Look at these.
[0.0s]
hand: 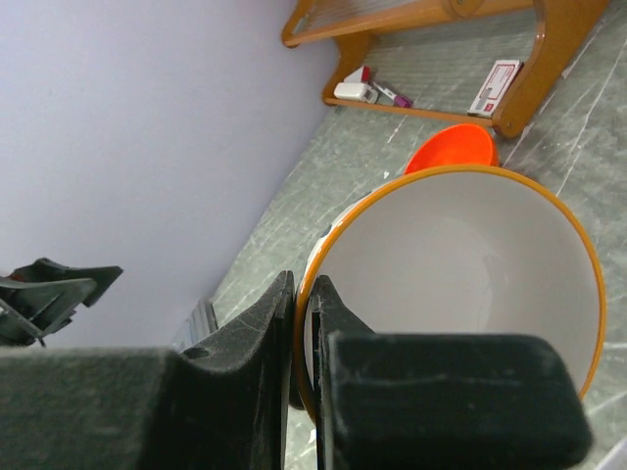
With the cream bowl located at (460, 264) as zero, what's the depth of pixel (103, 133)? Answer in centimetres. 56.5 centimeters.
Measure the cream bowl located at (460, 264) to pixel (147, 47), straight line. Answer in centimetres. 74.4 centimeters.
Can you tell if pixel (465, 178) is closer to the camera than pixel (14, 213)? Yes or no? Yes.
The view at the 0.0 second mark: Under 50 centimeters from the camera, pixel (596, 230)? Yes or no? Yes.
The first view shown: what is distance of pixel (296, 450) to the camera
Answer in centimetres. 7.8 centimeters.
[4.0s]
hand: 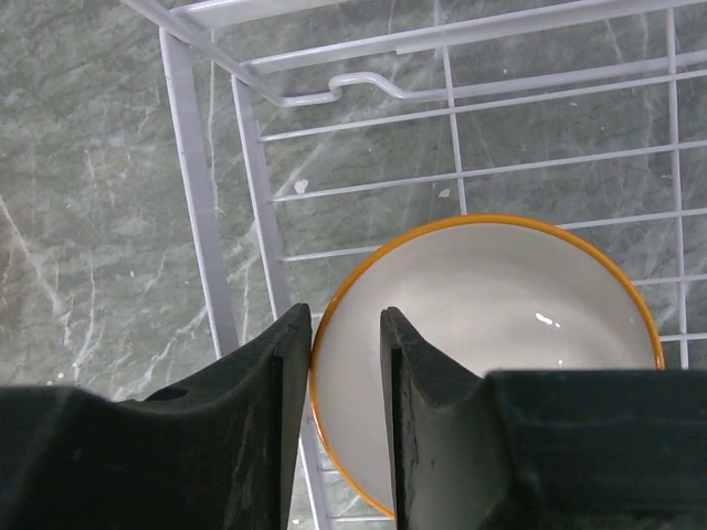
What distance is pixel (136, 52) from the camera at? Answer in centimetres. 23.5 centimeters.
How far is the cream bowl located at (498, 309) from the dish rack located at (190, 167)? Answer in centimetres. 10.9 centimeters.
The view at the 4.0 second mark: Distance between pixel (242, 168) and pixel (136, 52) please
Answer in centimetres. 8.6 centimeters.
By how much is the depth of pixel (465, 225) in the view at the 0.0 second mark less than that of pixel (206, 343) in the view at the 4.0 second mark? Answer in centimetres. 10.2 centimeters.
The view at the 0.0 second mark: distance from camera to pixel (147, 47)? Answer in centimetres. 69.8 centimeters.
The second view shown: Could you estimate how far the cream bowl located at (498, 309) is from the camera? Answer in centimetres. 14.7 centimeters.
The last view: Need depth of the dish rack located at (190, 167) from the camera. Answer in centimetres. 13.1 centimeters.
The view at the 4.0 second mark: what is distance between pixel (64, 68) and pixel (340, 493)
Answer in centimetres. 29.4 centimeters.
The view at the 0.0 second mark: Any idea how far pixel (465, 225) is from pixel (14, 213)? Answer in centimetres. 85.5 centimeters.
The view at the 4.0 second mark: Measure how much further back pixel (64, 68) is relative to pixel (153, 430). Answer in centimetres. 20.7 centimeters.
